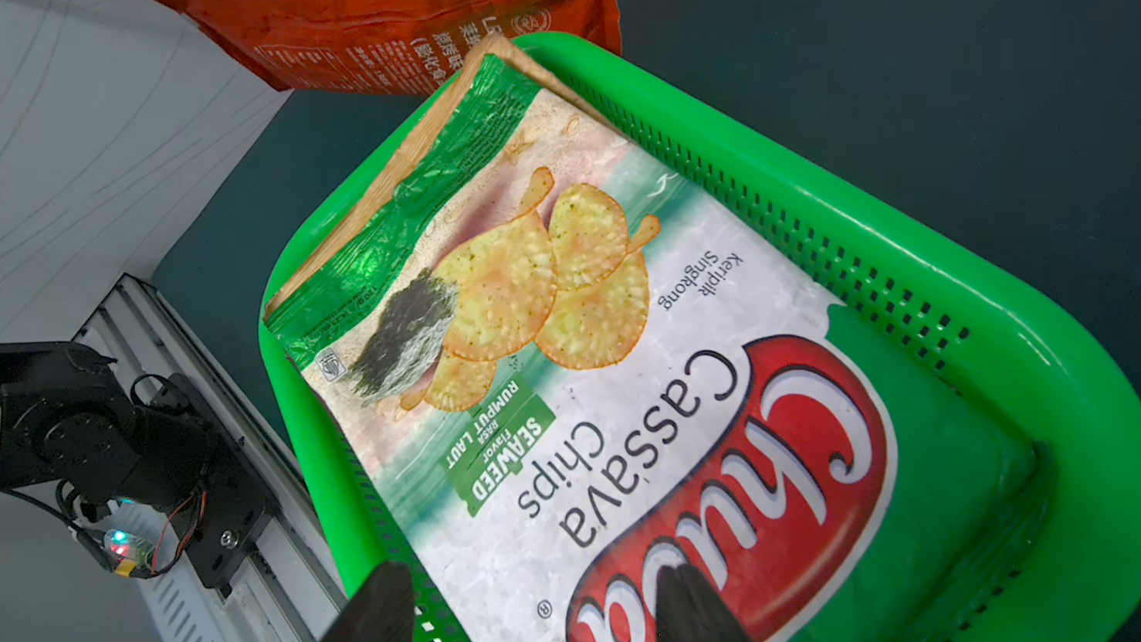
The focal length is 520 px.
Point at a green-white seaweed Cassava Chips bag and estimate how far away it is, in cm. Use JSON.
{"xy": [607, 395], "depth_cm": 21.0}
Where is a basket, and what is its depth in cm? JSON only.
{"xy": [977, 324], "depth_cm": 19.3}
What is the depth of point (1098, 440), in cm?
16.2
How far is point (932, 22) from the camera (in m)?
0.35
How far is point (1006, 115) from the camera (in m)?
0.31
